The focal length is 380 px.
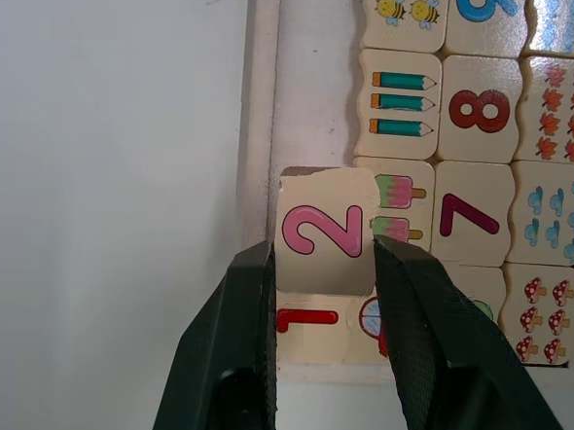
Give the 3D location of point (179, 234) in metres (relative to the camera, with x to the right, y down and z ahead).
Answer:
(-0.037, 0.007, 0.132)

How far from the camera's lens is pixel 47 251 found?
0.130m

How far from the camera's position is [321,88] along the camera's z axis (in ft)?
0.424

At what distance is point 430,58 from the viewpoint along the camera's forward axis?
0.127m

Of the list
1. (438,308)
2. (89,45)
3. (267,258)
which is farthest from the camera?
(89,45)

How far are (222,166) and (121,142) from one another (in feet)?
0.115

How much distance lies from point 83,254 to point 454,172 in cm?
13.0

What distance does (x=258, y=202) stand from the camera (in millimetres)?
131

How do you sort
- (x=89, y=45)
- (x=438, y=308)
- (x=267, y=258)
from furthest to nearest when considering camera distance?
(x=89, y=45), (x=267, y=258), (x=438, y=308)

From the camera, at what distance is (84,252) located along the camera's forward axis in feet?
0.430

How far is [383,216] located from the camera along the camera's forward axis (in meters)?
0.131

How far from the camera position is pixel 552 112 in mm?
130

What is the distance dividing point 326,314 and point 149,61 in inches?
4.11

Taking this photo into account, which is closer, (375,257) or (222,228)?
(375,257)

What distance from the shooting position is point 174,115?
13.0 centimetres

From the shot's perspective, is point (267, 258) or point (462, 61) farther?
point (462, 61)

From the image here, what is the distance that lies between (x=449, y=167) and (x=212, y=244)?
3.36 inches

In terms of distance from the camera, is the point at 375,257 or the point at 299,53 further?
the point at 299,53

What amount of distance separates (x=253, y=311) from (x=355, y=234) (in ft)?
0.129

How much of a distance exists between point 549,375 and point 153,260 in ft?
0.492

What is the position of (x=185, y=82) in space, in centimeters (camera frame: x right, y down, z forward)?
(-3.4, -4.5, 12.9)

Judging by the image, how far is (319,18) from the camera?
0.128 m

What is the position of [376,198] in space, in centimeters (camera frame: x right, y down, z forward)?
(2.4, -0.4, 10.0)
